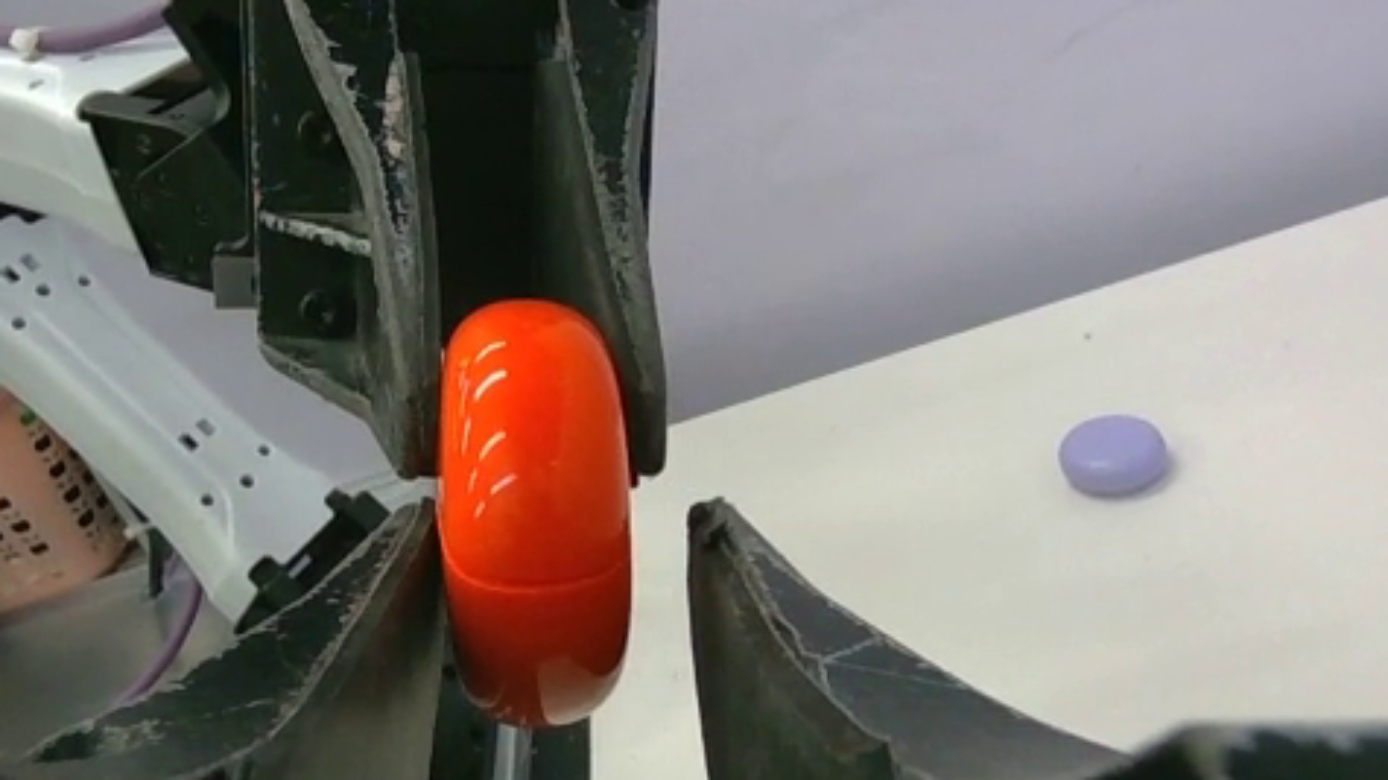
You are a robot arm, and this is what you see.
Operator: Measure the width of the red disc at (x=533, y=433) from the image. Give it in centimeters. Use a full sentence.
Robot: In reality, the red disc at (x=533, y=433) is 2.1 centimeters wide.
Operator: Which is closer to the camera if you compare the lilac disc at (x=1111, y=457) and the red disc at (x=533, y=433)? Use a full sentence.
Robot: Depth-wise, of the lilac disc at (x=1111, y=457) and the red disc at (x=533, y=433), the nearer is the red disc.
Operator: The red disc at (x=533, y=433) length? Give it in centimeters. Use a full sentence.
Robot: The estimate for the length of the red disc at (x=533, y=433) is 5.0 centimeters.
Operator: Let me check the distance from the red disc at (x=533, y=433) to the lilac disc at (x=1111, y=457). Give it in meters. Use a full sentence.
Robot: The distance from the red disc at (x=533, y=433) to the lilac disc at (x=1111, y=457) is 0.505 meters.
